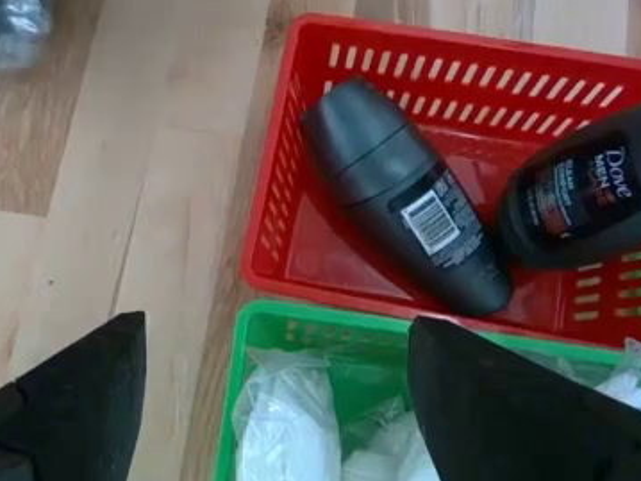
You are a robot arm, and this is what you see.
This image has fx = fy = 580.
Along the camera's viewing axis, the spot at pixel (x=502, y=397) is 80 mm out.
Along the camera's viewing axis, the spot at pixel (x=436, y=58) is 244 mm out.
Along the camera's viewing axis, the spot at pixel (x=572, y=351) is 210 mm out.
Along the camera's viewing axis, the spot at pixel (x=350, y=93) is 239 mm out.
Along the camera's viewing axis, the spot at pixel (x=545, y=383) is 81 mm out.
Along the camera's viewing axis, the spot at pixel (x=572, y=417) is 72 mm out.
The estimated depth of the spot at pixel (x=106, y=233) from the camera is 262 mm.
